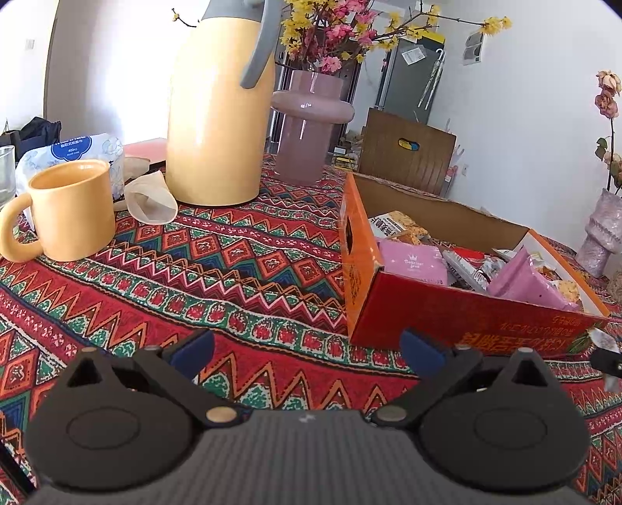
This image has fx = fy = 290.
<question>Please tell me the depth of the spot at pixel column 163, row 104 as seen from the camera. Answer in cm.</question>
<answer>230.2 cm.</answer>
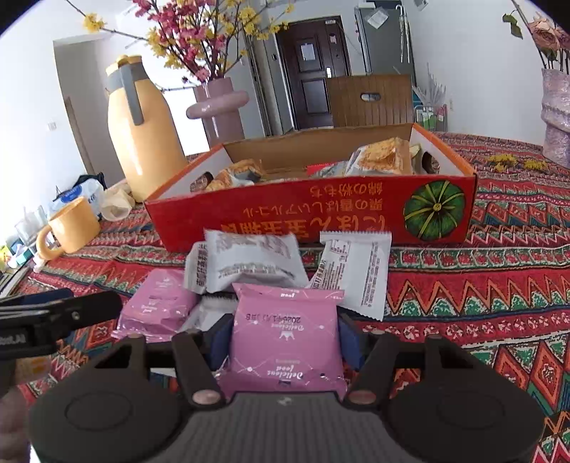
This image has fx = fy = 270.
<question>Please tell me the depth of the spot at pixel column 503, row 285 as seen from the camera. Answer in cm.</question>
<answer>16.1 cm.</answer>
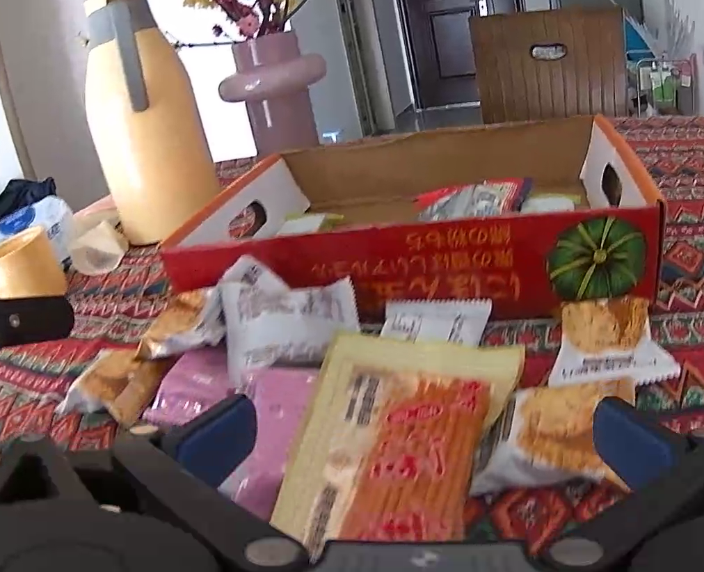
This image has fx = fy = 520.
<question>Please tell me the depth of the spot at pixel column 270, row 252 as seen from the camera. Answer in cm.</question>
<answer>31.7 cm.</answer>
